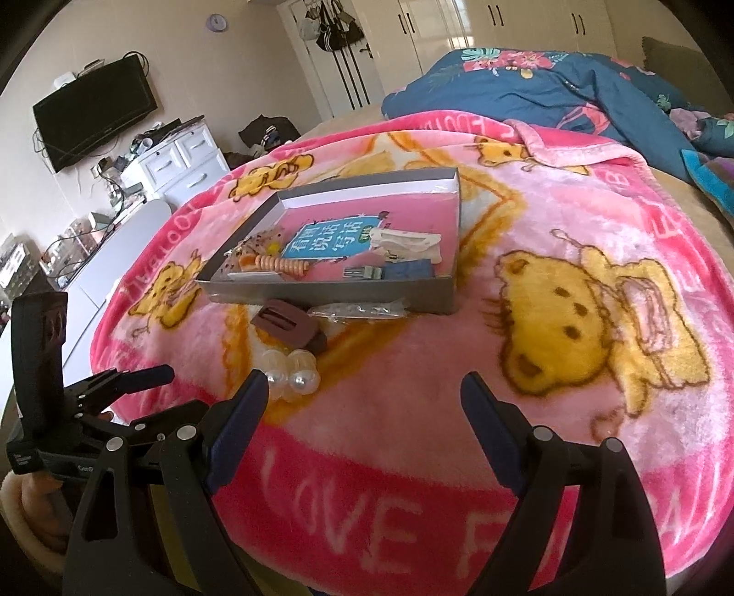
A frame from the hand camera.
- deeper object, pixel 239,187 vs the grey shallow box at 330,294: Pixel 239,187.
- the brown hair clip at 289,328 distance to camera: 9.1 inches.
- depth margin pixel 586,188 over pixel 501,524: 6.2 inches.
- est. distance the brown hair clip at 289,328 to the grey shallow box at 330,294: 1.8 inches.
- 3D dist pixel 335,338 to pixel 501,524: 7.5 inches.
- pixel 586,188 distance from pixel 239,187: 28.3 inches.
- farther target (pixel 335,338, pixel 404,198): Pixel 404,198.
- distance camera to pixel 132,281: 17.5 inches.
